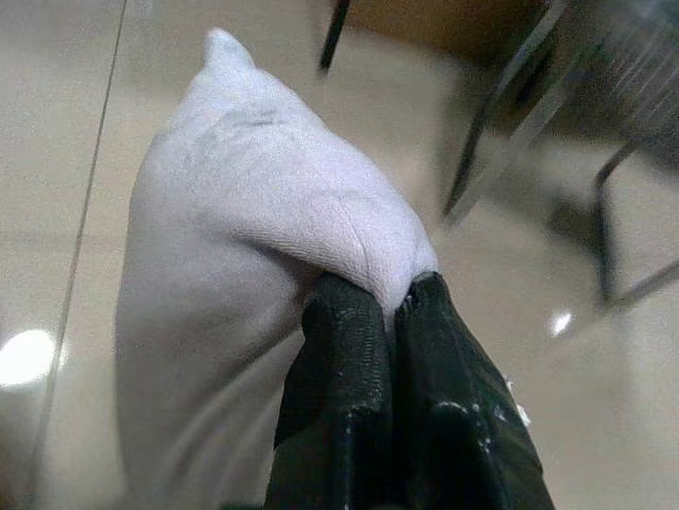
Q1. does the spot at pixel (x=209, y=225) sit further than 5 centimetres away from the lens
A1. Yes

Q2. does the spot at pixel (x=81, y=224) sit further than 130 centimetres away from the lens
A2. No

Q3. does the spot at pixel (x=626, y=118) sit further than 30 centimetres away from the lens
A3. Yes

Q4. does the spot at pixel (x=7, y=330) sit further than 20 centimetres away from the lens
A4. Yes

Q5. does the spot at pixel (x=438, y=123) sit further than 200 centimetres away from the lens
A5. No

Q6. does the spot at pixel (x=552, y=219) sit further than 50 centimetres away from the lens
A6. Yes

